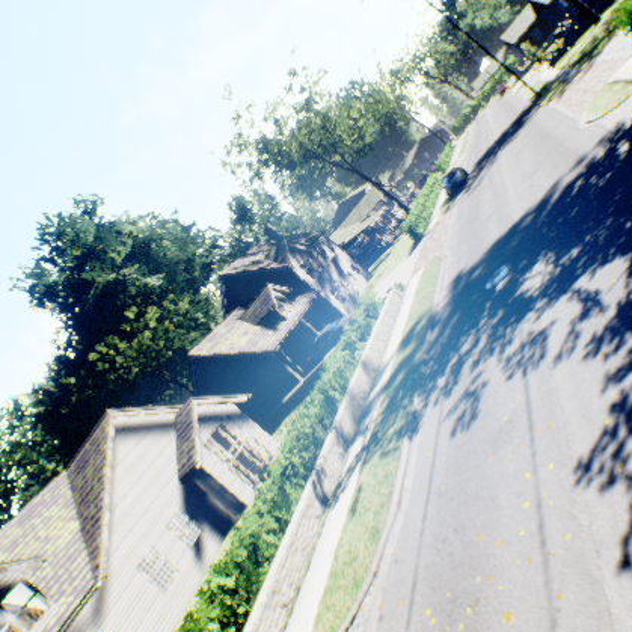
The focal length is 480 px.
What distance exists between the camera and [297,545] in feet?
43.4

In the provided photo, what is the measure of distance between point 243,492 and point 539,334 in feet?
57.6

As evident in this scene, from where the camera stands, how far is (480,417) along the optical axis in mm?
10545

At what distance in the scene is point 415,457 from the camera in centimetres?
1198

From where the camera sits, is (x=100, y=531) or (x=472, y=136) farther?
(x=472, y=136)

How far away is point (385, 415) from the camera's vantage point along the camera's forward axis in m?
15.6

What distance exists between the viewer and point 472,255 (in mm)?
20436

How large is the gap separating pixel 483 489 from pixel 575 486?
6.66ft

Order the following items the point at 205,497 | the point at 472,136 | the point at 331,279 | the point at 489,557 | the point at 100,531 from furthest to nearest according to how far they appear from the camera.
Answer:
the point at 472,136 > the point at 331,279 > the point at 205,497 > the point at 100,531 > the point at 489,557

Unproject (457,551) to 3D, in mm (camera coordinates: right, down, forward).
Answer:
(2279, 3684, 8244)

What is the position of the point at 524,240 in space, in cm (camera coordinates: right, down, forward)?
(703, -261, 1593)

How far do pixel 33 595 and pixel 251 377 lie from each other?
740 inches

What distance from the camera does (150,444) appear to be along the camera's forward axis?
947 inches

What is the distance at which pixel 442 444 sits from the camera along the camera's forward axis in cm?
1122

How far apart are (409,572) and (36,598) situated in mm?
15946

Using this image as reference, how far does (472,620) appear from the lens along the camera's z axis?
276 inches

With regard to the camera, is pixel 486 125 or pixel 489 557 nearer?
pixel 489 557

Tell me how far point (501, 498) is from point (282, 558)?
21.7ft

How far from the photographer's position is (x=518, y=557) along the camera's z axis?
7.03 metres

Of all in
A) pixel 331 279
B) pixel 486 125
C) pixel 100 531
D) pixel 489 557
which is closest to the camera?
pixel 489 557

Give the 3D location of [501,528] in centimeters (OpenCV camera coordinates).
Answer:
(280, 313, 769)

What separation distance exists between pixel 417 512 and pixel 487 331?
5427mm

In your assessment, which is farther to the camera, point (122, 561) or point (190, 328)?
point (190, 328)
